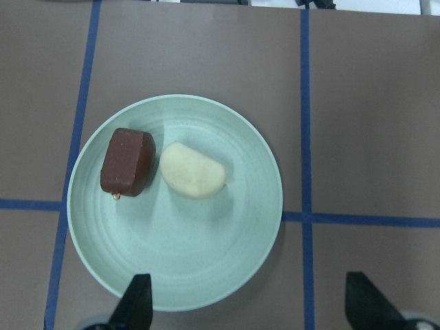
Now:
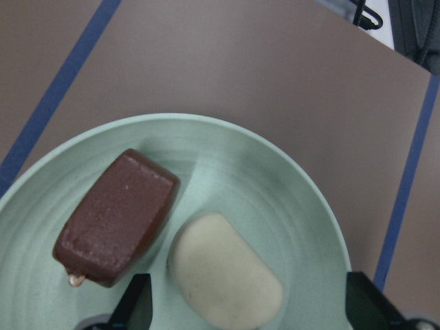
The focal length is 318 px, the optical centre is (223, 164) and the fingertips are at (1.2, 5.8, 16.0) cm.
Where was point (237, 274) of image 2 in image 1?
[193, 166]
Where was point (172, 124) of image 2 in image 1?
[138, 108]
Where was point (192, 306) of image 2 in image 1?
[176, 190]
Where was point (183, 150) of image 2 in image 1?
[153, 121]
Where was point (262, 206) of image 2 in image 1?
[211, 134]
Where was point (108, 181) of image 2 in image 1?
[113, 145]
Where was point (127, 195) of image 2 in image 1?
[123, 148]
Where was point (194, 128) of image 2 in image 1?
[152, 106]
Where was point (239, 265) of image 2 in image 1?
[193, 161]
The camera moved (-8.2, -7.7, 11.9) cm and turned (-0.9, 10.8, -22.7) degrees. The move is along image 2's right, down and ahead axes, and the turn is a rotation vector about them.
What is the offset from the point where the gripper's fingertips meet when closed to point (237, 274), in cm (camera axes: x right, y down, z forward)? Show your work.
Same point in image 1: (193, 166)
Lens distortion: small
Corrected for the turn = (193, 166) rotated by (0.9, -10.8, 22.7) degrees = (135, 137)
Shift in y = 137 - 274 = -137 px
Pixels from centre = 137 - 164 = -27 px
Depth = (focal length × move down - pixels from centre × move ahead) / shift = (318 × (-7.7) - (-27) × 11.9) / (-137) = (-2448.6 - (-321.3)) / (-137) = -2127.3 / (-137) = 15.5 cm
Right of the camera = (x - centre x) × depth / focal length = (237 - 223) × 15.5 / 318 = 0.7 cm
Down from the camera = (y - centre y) × depth / focal length = (274 - 164) × 15.5 / 318 = 5.4 cm
From the fingertips = (right, down, depth) - fingertips = (0.7, 5.4, 15.5) - (1.2, 5.8, 16.0) = (-0.5, -0.4, -0.5) cm
Would closing now pinch that exact spot? yes
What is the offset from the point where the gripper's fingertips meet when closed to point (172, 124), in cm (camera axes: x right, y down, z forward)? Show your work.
Same point in image 1: (138, 108)
Lens distortion: small
Corrected for the turn = (138, 108) rotated by (0.9, -10.8, 22.7) degrees = (103, 57)
Shift in x = 103 - 172 = -69 px
Pixels from centre = 103 - 223 = -120 px
Depth = (focal length × move right - pixels from centre × move ahead) / shift = (318 × (-8.2) - (-120) × 11.9) / (-69) = (-2607.6 - (-1428)) / (-69) = -1179.6 / (-69) = 17.1 cm
Right of the camera = (x - centre x) × depth / focal length = (172 - 223) × 17.1 / 318 = -2.7 cm
Down from the camera = (y - centre y) × depth / focal length = (124 - 164) × 17.1 / 318 = -2.2 cm
From the fingertips = (right, down, depth) - fingertips = (-2.7, -2.2, 17.1) - (1.2, 5.8, 16.0) = (-3.9, -8.0, 1.1) cm
Would closing now pinch that exact spot? no
